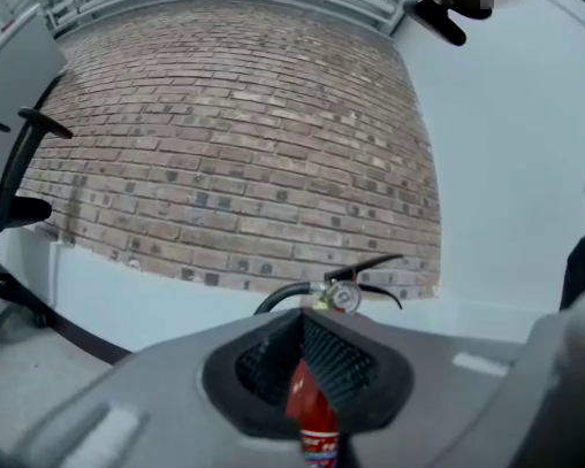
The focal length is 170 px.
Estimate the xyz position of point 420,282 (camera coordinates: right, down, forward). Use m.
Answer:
(0.535, 0.208, 0.621)

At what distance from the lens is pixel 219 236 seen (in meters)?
0.49

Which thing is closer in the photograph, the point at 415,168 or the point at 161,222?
the point at 161,222

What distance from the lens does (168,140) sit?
18.72 inches

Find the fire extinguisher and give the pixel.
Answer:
(314, 416)

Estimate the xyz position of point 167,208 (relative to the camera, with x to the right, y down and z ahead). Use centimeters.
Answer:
(-38.3, -7.4, 46.0)

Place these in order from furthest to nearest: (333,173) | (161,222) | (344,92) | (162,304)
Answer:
(344,92), (333,173), (161,222), (162,304)

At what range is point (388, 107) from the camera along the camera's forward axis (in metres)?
0.70

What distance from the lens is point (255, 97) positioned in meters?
0.56

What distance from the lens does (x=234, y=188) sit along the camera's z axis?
20.08 inches

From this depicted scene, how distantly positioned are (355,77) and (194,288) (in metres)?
1.18

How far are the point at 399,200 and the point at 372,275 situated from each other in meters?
0.33

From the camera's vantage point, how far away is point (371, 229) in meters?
0.59

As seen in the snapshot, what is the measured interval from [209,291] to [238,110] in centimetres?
62.7

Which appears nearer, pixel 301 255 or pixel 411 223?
pixel 301 255

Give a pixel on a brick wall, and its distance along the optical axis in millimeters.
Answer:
(228, 151), 516 millimeters

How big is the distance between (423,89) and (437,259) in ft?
3.49

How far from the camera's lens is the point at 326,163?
584mm

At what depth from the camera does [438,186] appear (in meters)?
0.71
